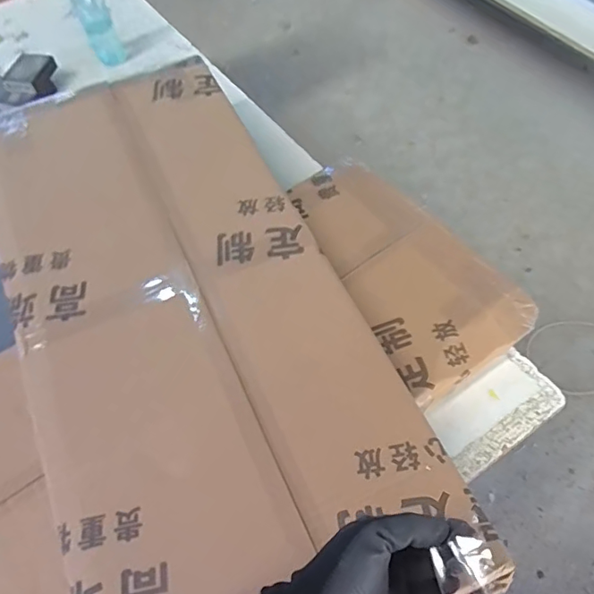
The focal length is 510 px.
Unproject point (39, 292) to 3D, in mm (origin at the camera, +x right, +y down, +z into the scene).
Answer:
(-338, 4, 747)

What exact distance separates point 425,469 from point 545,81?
222.3cm

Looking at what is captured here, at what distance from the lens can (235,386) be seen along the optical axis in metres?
0.606

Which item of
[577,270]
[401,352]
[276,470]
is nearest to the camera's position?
[276,470]

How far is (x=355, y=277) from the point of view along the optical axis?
76.9cm

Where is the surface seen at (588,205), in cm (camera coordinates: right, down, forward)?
(108.4, -33.3, 187.1)

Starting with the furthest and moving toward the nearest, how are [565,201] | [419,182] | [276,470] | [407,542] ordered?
[419,182]
[565,201]
[276,470]
[407,542]

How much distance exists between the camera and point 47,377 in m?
0.688

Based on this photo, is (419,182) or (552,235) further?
(419,182)

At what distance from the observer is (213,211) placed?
2.654 feet

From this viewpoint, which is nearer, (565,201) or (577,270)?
(577,270)

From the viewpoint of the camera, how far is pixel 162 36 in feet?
4.665

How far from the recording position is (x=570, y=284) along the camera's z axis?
163.4 cm

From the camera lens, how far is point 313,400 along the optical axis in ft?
1.896

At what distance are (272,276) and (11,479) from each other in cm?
41.1

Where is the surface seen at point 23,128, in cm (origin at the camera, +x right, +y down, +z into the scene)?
(-46.5, -27.7, 103.0)

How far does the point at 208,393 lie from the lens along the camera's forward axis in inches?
23.97

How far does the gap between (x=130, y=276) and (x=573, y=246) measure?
1.562 meters

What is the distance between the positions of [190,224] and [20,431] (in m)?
0.358

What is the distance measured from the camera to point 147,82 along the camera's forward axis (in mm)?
1047

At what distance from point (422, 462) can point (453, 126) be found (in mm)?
1900

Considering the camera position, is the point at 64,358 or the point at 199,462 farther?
the point at 64,358

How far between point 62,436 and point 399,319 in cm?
45.1
